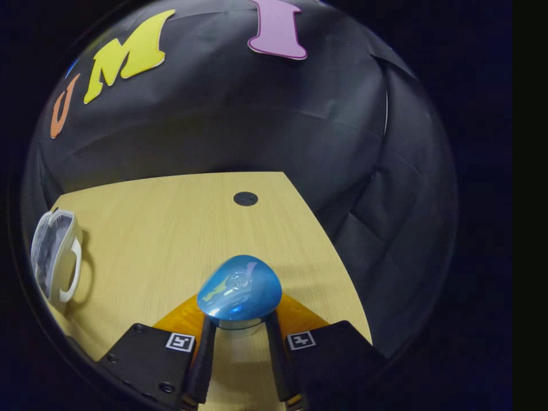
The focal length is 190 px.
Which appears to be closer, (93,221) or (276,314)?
(276,314)

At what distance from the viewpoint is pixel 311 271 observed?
0.27 meters

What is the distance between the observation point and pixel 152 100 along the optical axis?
0.36m

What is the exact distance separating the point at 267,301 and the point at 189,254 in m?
0.22

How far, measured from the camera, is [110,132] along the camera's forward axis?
0.36m

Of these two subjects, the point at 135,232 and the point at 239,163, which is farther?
the point at 239,163

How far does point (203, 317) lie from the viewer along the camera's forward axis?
0.09m

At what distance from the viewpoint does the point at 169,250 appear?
265 millimetres

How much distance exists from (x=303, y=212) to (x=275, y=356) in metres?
0.36

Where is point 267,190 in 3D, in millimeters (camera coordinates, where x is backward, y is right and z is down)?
(-467, -15, -43)

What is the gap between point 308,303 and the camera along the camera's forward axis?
0.22 metres

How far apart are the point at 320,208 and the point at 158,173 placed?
617 millimetres

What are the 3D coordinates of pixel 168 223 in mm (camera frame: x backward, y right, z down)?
(-321, -202, 37)

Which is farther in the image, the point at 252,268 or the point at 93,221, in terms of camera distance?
the point at 93,221

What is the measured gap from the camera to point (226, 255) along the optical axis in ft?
0.90

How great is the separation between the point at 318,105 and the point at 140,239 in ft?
2.05

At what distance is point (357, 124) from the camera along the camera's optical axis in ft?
1.87

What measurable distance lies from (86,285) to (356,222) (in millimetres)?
889

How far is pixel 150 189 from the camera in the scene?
420 millimetres

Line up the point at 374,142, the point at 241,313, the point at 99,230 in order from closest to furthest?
the point at 241,313
the point at 99,230
the point at 374,142

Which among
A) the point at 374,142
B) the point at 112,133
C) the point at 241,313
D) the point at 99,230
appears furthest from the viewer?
the point at 374,142

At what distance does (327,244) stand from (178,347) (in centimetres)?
31.3

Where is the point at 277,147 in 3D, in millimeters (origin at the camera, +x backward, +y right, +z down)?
(-560, 18, -204)
